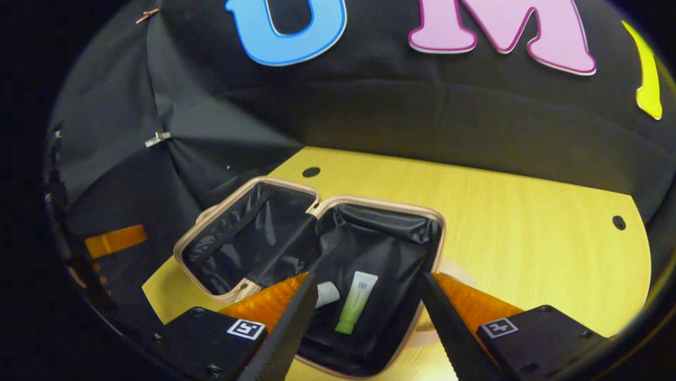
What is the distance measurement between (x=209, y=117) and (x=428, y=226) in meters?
0.767

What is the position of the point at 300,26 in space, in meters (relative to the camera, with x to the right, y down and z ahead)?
(-0.098, -0.398, 0.347)

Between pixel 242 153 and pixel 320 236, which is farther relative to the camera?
pixel 242 153

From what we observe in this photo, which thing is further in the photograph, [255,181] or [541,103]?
[255,181]

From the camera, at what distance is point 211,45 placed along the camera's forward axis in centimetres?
46.6

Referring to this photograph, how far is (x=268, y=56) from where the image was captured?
436 millimetres

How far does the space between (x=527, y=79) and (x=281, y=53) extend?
1.749ft

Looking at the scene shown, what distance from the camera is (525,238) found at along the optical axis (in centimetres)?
29.6

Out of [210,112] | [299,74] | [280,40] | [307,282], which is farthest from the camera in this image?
[210,112]

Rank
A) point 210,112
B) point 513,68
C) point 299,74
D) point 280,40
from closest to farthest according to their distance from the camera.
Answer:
point 513,68, point 280,40, point 299,74, point 210,112

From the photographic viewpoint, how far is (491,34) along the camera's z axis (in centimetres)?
20.8

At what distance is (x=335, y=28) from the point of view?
1.080 ft

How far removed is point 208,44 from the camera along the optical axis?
1.540 ft

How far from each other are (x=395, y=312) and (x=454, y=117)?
426 millimetres

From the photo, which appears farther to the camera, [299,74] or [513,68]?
[299,74]

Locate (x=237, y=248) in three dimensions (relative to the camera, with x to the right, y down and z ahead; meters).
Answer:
(-0.191, 0.123, 0.371)

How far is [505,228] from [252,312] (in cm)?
43.9

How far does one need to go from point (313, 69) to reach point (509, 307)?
0.557 metres

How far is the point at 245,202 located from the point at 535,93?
67.4 centimetres

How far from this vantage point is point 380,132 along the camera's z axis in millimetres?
531

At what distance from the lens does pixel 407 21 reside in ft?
0.881

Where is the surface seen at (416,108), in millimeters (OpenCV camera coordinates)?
(165, -200, 422)

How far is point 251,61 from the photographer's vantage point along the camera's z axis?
1.563ft
